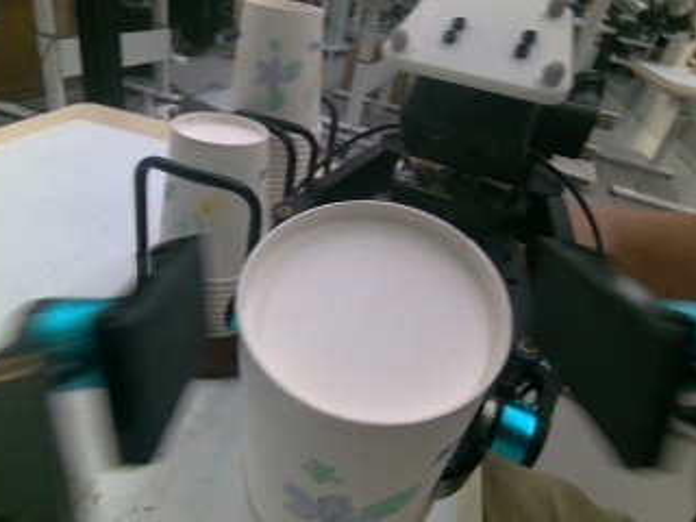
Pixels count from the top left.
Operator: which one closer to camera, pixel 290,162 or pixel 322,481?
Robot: Pixel 322,481.
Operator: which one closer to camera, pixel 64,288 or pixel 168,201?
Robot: Pixel 168,201.
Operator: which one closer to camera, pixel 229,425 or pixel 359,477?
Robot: Pixel 359,477.
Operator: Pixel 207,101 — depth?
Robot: 196.1 centimeters.
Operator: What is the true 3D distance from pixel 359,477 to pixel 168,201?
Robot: 21.4 centimeters.
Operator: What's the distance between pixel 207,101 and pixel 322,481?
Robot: 208.9 centimeters.
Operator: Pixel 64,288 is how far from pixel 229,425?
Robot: 16.6 centimeters.
